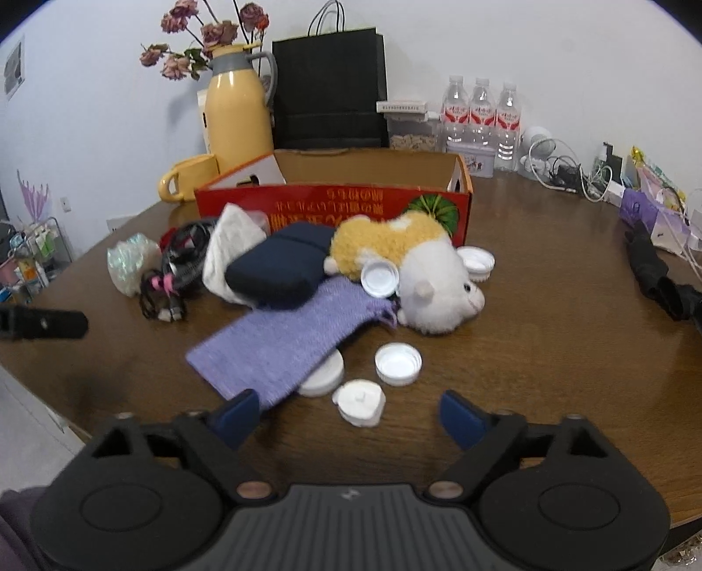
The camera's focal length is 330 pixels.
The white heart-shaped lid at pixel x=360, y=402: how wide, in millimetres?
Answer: Close to 32 millimeters.
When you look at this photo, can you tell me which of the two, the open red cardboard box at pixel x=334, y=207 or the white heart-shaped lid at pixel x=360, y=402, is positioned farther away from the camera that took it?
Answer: Farther: the open red cardboard box
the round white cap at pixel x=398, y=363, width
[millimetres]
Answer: Best guess: 30 millimeters.
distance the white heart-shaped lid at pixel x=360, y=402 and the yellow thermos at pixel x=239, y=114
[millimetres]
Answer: ~613 millimeters
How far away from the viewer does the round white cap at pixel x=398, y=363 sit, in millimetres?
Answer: It's about 206 millimeters away.
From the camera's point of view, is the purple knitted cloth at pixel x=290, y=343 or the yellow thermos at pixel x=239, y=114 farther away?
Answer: The yellow thermos, I'd say.
